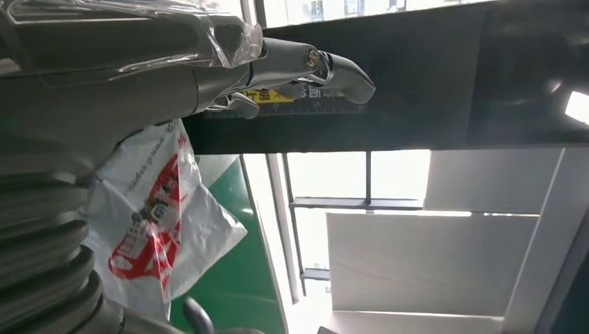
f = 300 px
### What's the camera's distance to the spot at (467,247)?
about 7.4 ft

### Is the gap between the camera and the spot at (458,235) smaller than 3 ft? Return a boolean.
false

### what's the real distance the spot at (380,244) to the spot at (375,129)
about 7.2 ft

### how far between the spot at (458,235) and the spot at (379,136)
about 7.4 ft

